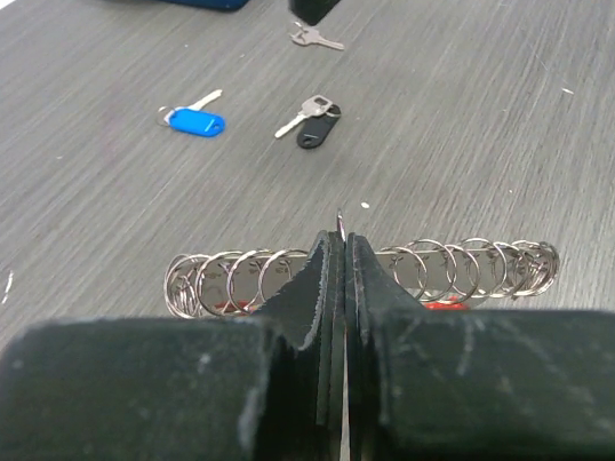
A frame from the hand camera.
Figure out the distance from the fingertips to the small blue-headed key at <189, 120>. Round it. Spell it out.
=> twenty-six centimetres
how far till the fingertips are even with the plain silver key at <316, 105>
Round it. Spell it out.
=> twenty centimetres
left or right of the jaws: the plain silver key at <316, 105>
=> left
